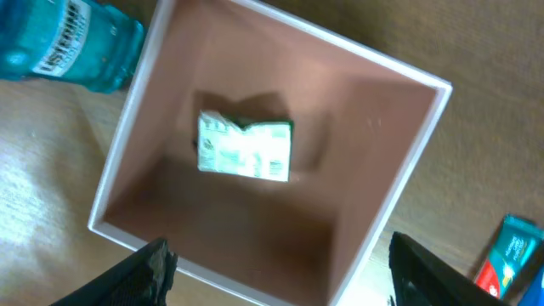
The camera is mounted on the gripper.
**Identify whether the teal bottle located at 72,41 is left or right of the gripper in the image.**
The teal bottle located at 72,41? left.

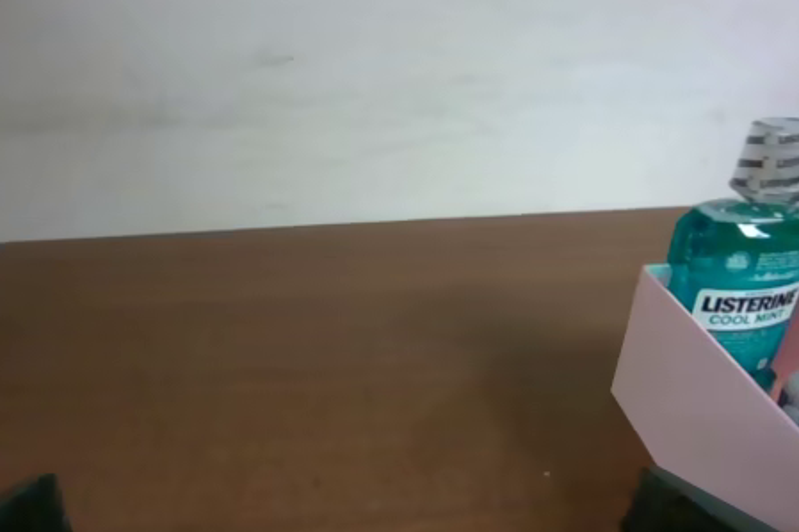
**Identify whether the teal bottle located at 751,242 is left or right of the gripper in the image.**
The teal bottle located at 751,242? right.

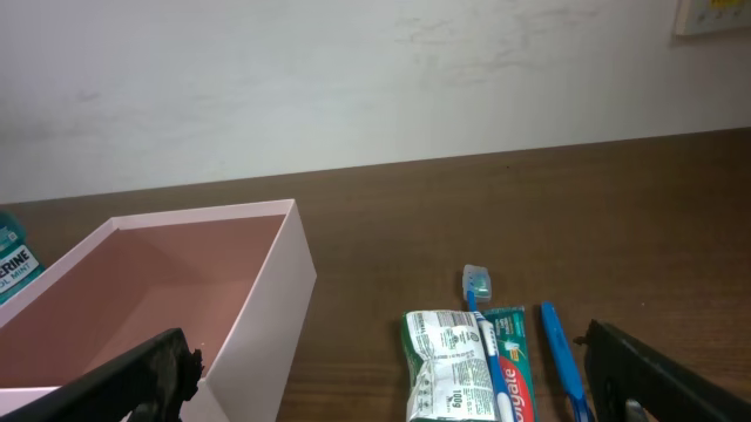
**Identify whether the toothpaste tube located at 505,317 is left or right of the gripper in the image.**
The toothpaste tube located at 505,317? right.

